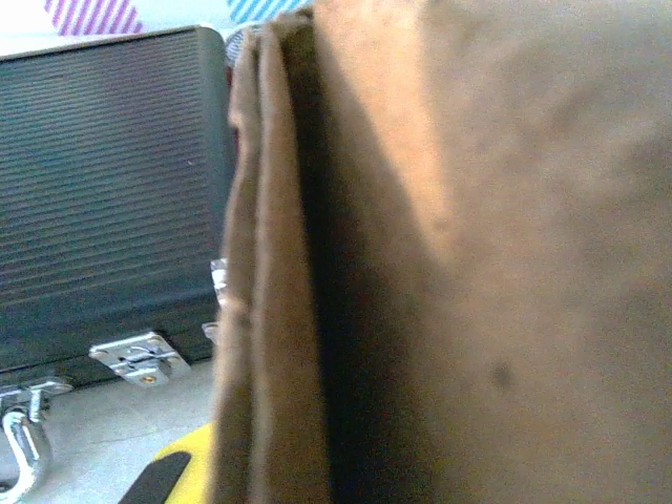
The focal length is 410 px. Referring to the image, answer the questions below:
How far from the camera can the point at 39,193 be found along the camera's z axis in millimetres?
176

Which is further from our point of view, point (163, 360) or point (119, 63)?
point (119, 63)

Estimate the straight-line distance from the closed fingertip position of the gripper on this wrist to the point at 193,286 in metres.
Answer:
0.08

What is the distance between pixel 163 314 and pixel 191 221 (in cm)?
3.8

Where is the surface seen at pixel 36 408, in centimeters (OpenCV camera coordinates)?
(-11.4, 6.1, 15.9)

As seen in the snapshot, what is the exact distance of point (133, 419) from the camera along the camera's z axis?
18.5 centimetres

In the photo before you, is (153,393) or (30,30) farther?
(30,30)

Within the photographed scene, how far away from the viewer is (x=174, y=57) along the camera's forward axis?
0.761ft

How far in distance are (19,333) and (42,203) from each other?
59 millimetres

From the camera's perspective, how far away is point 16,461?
0.575 ft

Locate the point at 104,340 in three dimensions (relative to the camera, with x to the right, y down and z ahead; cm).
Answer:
(-8.3, 3.2, 15.0)

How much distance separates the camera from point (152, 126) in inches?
7.79

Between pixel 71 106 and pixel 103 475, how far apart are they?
0.18 metres

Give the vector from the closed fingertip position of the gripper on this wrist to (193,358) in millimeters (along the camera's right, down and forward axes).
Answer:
(-59, 10, 84)

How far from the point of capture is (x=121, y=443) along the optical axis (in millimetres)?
179

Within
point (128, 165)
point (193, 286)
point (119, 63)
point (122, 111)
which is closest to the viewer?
point (193, 286)

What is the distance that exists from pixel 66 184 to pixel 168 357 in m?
0.09

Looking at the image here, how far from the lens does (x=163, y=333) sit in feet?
0.51

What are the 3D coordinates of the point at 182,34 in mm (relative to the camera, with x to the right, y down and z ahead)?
(-89, -132, 246)

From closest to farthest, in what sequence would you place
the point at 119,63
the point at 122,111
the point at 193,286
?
the point at 193,286 → the point at 122,111 → the point at 119,63

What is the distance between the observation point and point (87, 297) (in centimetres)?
14.7

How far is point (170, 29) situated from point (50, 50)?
2.78 inches

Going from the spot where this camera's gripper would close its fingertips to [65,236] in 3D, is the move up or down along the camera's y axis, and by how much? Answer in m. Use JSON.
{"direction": "up", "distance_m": 0.042}

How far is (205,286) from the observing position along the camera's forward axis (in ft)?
0.48

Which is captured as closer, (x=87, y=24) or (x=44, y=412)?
(x=44, y=412)

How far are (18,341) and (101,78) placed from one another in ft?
0.50
